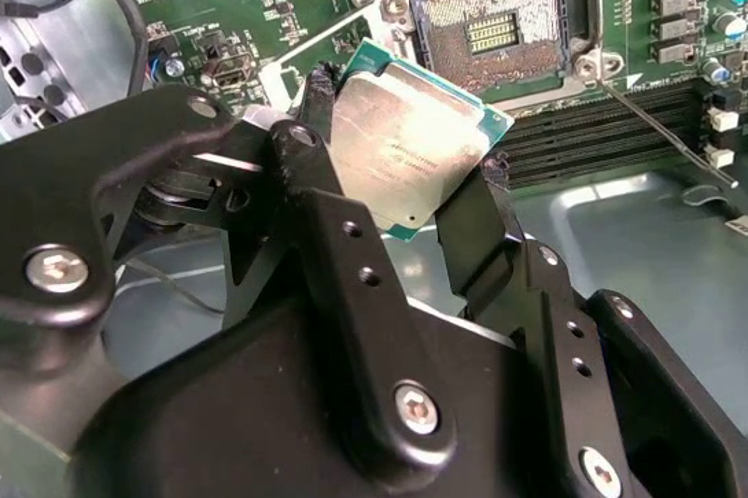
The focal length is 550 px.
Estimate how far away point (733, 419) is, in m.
0.170
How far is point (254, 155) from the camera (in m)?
0.115
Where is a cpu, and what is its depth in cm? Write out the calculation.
Location: (404, 139)
Endpoints: (336, 73), (459, 184)
Span in pixels = √((459 - 336)² + (184 - 73)²) = 166 px
Physical span ≈ 4.5 cm
Distance from the camera = focal length × physical span / span in pixels = 550 × 4.5 / 166 = 14.9 cm
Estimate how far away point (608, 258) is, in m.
0.235
